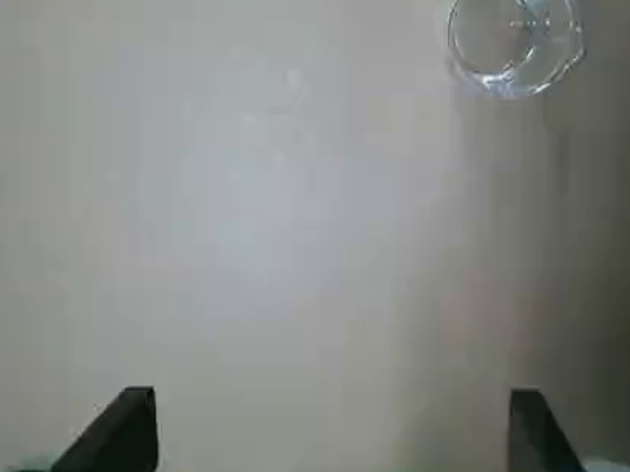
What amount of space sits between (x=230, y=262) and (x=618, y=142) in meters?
0.398

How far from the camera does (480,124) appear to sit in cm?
54.7

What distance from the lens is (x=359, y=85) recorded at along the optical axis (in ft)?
1.799

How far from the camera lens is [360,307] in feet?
2.054

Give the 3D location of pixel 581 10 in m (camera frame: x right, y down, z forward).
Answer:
(0.236, -0.200, 0.501)

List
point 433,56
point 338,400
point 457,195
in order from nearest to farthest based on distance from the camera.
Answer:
point 433,56
point 457,195
point 338,400

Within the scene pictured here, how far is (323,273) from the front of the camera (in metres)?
0.618

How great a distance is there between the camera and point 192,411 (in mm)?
696

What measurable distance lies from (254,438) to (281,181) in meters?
0.306

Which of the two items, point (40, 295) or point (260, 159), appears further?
point (40, 295)

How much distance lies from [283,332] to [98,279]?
20.2 cm

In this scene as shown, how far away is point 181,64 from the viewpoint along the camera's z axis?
56.3 centimetres

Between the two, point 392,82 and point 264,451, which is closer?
point 392,82

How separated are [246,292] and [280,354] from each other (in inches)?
3.10

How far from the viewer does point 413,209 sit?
58.2 centimetres

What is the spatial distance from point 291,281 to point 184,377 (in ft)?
0.557

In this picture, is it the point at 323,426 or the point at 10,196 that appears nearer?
the point at 10,196

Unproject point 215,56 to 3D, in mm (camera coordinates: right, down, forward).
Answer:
(-91, -167, 556)

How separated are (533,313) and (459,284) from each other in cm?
8.4

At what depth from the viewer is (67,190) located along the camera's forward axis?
622 millimetres

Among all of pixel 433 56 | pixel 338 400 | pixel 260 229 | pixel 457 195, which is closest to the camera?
pixel 433 56

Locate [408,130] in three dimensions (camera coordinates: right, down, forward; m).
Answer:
(0.089, -0.100, 0.557)

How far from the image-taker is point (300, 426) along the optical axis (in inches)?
27.00
